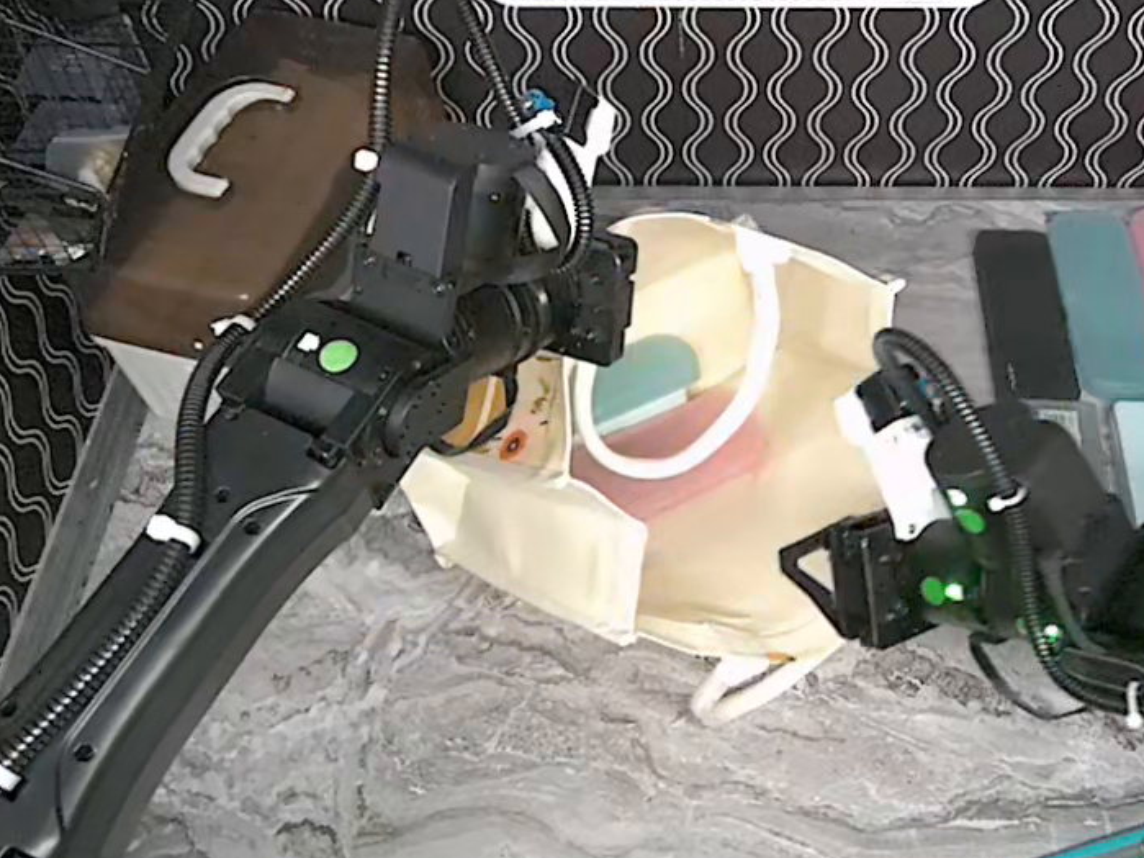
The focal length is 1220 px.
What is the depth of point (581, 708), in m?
0.900
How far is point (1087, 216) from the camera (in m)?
1.217
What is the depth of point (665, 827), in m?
0.850
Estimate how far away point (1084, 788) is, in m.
0.866
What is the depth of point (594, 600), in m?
0.764
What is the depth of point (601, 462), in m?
0.797
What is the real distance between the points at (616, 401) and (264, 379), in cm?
48.1
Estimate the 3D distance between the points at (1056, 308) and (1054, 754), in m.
0.411
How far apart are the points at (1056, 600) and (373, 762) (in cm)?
54.4
